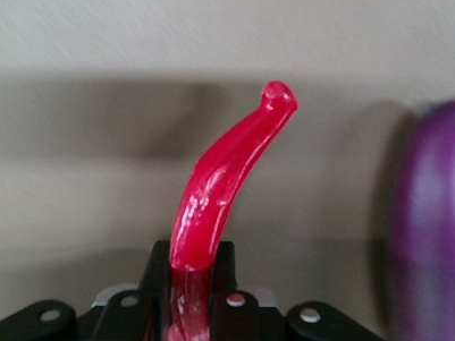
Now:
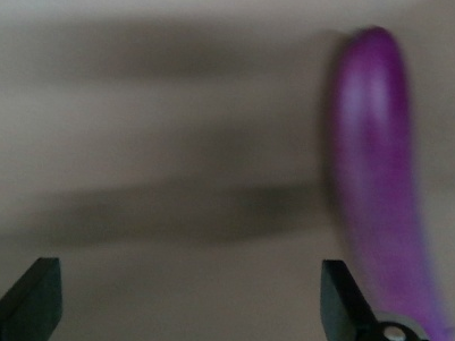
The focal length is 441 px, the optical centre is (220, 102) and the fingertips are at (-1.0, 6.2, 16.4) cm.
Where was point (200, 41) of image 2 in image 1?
[236, 104]
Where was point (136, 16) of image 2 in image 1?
[159, 70]
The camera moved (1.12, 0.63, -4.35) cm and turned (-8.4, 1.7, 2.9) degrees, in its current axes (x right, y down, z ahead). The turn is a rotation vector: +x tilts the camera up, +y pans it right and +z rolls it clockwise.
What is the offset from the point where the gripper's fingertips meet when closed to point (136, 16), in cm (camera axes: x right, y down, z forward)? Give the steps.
Same point in image 1: (159, 70)
Lens distortion: small
With the camera's turn undone = (159, 70) rotated by (8.4, -1.7, -2.9) degrees = (141, 7)
Parallax in y = 7 − 16 = -9 px, too small to triangulate
Depth by eye ≈ 19.5 cm
Right of the camera = (x − centre x) × depth / focal length = (136 − 220) × 19.5 / 441 = -3.7 cm
Down from the camera = (y − centre y) × depth / focal length = (16 − 102) × 19.5 / 441 = -3.8 cm
From the fingertips = (right, down, depth) − fingertips = (-3.7, -3.8, 19.5) − (-1.0, 6.2, 16.4) = (-2.7, -10.0, 3.1) cm
Between the fingers? no
